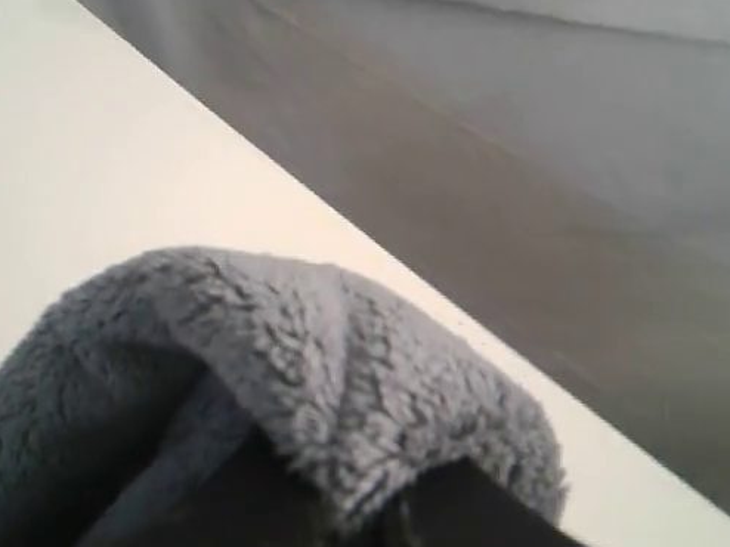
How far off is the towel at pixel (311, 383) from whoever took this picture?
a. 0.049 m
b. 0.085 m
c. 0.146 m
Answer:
b
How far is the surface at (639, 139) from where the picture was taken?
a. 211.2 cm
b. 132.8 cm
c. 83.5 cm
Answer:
c
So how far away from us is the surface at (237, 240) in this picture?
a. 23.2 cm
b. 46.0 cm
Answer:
b
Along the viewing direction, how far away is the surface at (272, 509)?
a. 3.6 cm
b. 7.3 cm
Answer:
b
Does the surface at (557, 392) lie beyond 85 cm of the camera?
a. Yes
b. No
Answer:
b
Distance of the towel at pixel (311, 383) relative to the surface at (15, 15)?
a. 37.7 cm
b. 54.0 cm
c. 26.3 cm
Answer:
b
